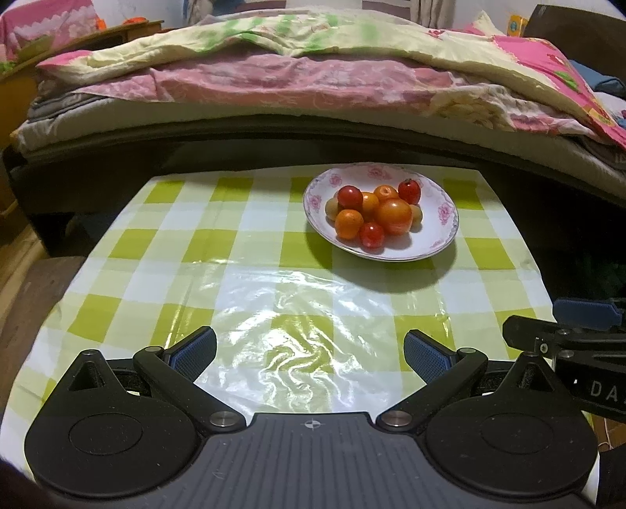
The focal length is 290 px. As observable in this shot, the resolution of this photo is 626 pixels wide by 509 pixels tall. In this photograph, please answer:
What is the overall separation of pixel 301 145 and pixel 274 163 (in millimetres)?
52

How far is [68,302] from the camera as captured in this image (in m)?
0.250

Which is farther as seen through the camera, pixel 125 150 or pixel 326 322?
pixel 125 150

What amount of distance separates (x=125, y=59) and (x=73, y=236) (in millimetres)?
609

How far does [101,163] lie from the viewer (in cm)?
42.8

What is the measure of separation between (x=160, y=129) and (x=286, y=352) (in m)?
0.403

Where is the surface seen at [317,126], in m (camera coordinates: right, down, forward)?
(0.008, -0.193, 0.380)

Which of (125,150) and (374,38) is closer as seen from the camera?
(374,38)

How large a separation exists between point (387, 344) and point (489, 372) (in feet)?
0.527

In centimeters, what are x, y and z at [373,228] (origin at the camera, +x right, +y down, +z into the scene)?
(6.4, -3.7, 29.5)

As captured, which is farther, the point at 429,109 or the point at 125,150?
the point at 125,150

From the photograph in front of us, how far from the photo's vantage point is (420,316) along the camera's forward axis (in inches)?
10.13

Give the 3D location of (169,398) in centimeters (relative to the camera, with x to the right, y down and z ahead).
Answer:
(-3.8, 3.6, 6.7)

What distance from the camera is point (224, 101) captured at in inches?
13.36

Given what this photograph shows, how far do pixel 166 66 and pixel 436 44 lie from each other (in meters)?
0.449

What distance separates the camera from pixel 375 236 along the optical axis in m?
0.294

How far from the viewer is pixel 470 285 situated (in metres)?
0.279

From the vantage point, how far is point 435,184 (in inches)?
13.55

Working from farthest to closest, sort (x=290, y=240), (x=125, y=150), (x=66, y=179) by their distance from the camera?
(x=66, y=179) > (x=125, y=150) > (x=290, y=240)

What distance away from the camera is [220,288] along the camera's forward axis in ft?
0.918

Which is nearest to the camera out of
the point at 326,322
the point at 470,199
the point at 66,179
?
the point at 326,322

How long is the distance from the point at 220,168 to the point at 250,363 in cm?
32.0

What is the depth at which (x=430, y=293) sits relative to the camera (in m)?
0.274
